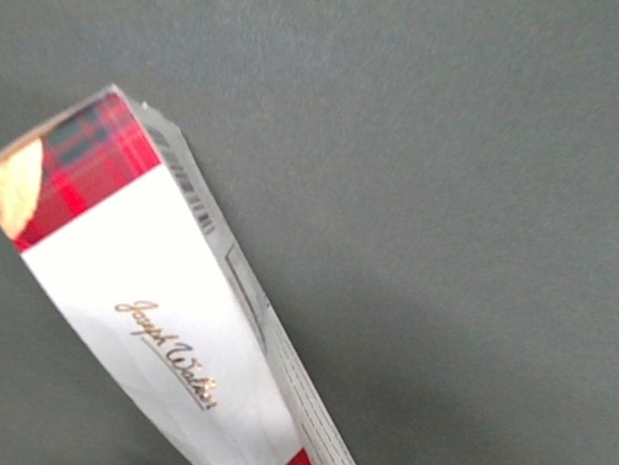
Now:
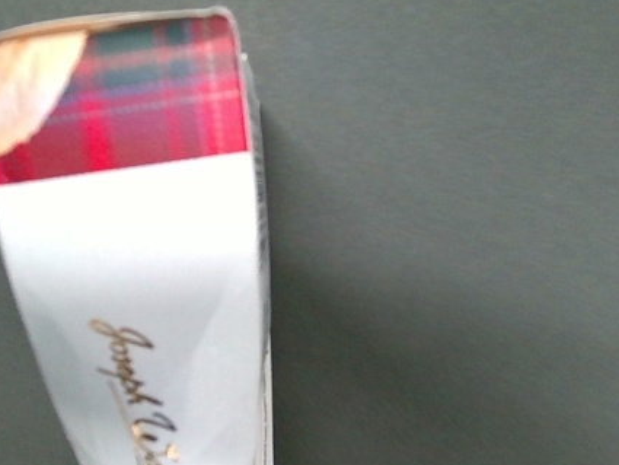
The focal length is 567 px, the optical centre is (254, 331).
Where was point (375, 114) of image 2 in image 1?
[413, 140]
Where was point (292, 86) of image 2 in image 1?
[349, 109]
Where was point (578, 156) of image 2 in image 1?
[573, 194]
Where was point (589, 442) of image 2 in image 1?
[556, 431]
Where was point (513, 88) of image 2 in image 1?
[527, 132]
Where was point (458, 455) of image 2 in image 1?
[447, 430]
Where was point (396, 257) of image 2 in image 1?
[417, 258]
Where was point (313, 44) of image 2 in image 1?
[371, 78]
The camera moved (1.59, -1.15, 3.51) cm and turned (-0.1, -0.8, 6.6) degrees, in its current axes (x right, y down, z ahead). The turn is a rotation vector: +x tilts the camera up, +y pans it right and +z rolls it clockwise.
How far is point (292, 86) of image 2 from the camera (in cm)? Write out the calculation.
Same point in image 1: (349, 109)
Lens distortion: small
Without the rotation = (349, 109) rotated by (0.1, 0.8, -6.6) degrees = (331, 97)
Shift in x = 331 - 292 = 39 px
Pixels from centre = 331 - 254 = 77 px
Depth = (focal length * move right - pixels from centre * move ahead) / shift = (567 * 1.59 - 77 * 3.51) / 39 = (901.53 - 270.27) / 39 = 631.26 / 39 = 16.2 cm
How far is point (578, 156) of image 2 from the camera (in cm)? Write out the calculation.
Same point in image 1: (573, 194)
Lens distortion: small
Without the rotation = (573, 194) rotated by (0.1, 0.8, -6.6) degrees = (566, 155)
Shift in x = 566 - 578 = -12 px
Pixels from centre = 566 - 254 = 312 px
Depth = (focal length * move right - pixels from centre * move ahead) / shift = (567 * 1.59 - 312 * 3.51) / (-12) = (901.53 - 1095.12) / (-12) = -193.59 / (-12) = 16.1 cm
